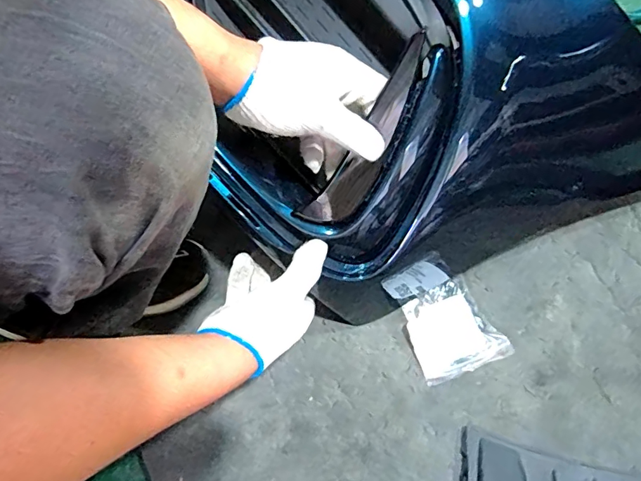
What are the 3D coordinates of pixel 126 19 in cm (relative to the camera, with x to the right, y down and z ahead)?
(-9.3, -10.6, 22.0)

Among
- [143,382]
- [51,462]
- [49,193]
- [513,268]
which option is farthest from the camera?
[513,268]

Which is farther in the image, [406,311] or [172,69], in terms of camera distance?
[406,311]

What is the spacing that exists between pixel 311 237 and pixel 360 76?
0.515 ft

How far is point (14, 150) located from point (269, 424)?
41.9cm

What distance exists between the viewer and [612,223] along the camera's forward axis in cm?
63.1

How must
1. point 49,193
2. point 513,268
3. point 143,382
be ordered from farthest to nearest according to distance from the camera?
point 513,268, point 143,382, point 49,193

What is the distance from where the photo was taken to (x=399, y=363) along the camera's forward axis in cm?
54.8

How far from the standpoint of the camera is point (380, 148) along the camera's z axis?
39.1 centimetres

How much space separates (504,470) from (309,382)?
0.742 ft

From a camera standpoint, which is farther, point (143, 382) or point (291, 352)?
point (291, 352)

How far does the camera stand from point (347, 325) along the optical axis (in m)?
0.574

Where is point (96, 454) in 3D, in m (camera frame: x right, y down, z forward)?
(-0.129, 0.123, 0.263)

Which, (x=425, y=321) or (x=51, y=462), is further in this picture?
(x=425, y=321)

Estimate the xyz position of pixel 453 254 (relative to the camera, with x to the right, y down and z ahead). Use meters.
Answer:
(0.174, 0.019, 0.601)

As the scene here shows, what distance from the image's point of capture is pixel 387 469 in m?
0.498

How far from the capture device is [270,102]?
0.357m

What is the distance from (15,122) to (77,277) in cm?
8.3

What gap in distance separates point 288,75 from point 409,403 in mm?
380

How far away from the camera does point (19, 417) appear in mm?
233

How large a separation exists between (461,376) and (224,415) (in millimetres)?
279

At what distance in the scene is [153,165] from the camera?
229mm

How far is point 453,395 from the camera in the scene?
0.529m
